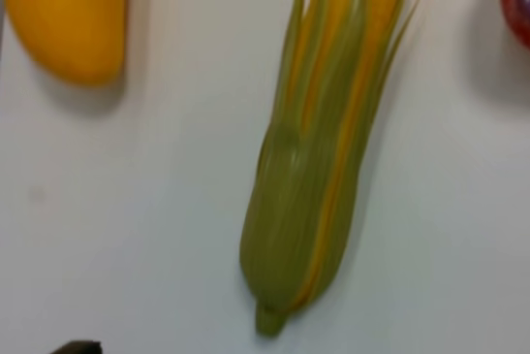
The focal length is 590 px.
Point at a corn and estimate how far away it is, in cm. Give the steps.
Position in the image: (310, 184)
Edges: (263, 144), (359, 173)
Apparent size = sqrt((359 - 263)^2 + (173 - 144)^2) = 100 px
True size: about 4.4 cm
Depth = focal length * true size / apparent size = 590 * 4.4 / 100 = 26.0 cm
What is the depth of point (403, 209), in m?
0.27
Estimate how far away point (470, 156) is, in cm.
26.3
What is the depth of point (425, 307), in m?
0.27
